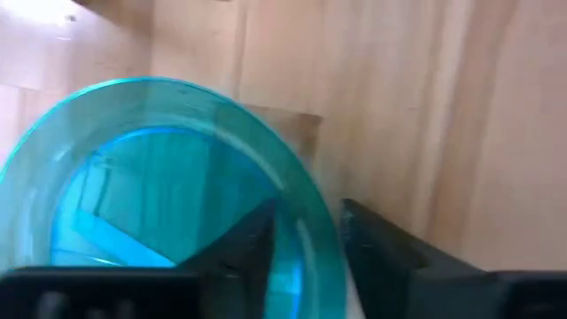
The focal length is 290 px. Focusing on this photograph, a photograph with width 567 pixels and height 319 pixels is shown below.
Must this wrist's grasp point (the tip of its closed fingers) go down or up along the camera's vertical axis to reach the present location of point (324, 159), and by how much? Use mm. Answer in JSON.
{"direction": "up", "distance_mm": 20}

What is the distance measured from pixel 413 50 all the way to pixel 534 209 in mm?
68

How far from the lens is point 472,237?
101 mm

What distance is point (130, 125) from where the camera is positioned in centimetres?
11.5

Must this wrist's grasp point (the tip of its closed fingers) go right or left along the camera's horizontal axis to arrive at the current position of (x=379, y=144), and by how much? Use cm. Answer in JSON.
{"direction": "right", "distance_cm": 2.4}

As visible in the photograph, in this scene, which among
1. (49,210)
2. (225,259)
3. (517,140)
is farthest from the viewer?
(49,210)

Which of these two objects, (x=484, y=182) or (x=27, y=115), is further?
(x=27, y=115)

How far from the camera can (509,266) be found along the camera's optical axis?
0.098m

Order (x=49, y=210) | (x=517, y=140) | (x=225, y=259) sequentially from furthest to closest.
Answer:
(x=49, y=210) > (x=517, y=140) > (x=225, y=259)

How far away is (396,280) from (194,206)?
3.09 inches

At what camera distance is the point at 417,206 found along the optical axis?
10.4 centimetres

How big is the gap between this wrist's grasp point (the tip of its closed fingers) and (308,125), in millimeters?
33

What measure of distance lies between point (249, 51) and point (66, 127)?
8.2 cm

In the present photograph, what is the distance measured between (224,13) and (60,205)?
0.104 m

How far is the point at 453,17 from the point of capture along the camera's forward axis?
9.7cm

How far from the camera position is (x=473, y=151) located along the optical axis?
99 millimetres

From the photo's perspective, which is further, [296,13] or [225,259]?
[296,13]

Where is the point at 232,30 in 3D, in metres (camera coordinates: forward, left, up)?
(0.113, 0.021, 0.052)

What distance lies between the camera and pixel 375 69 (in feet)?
0.340

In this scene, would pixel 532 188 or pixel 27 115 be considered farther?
pixel 27 115

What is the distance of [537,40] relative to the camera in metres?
0.093

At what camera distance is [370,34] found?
0.103 m

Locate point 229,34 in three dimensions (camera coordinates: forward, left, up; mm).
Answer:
(114, 22, 51)

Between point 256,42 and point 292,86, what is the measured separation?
2.3cm

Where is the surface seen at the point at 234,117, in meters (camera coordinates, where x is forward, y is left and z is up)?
(0.111, 0.020, 0.017)

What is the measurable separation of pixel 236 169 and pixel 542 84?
0.109 metres

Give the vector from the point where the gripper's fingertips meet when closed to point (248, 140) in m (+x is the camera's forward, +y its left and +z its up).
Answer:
(0.001, 0.024, 0.027)
